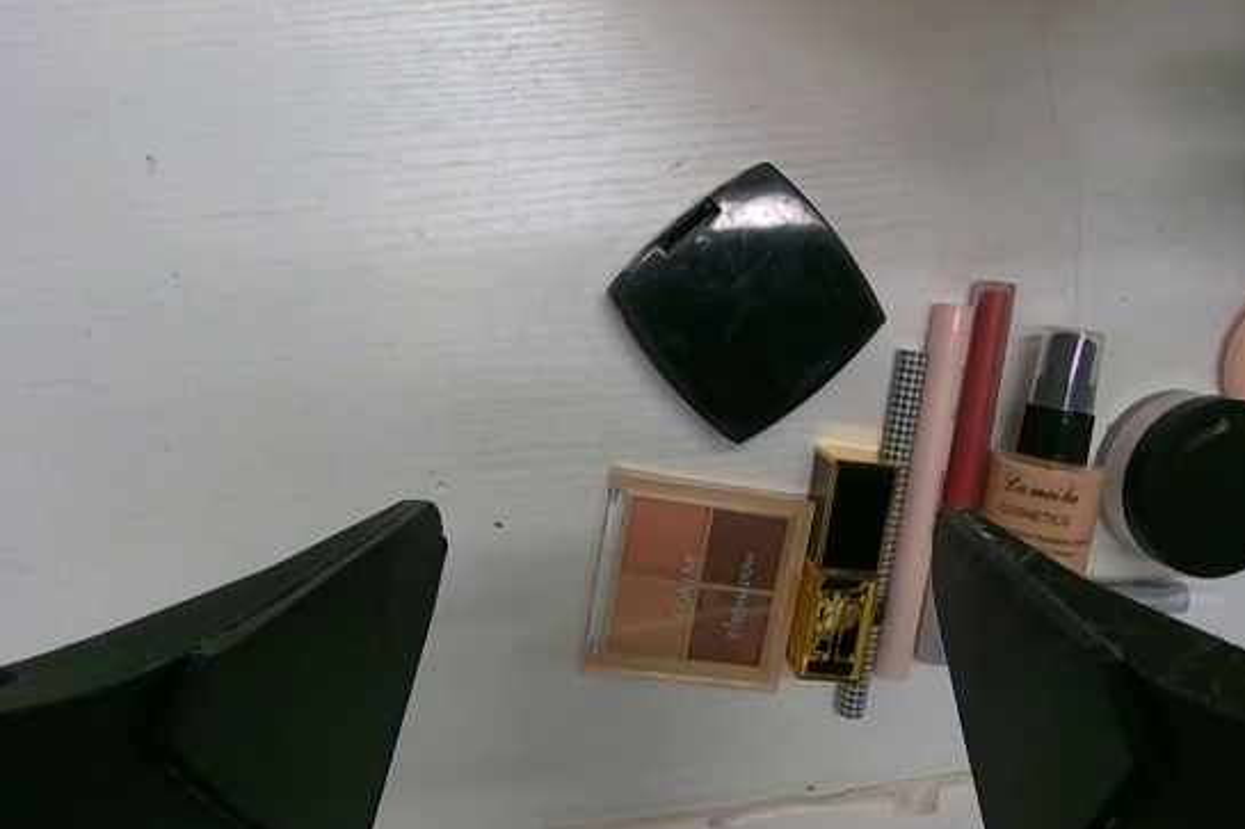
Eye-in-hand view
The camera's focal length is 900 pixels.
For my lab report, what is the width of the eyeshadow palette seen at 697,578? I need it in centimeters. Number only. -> 6.7
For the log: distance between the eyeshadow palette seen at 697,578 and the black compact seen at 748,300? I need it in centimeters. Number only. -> 9.3
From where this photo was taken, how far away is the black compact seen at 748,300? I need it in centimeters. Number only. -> 26.9
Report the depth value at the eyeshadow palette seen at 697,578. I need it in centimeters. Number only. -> 29.5
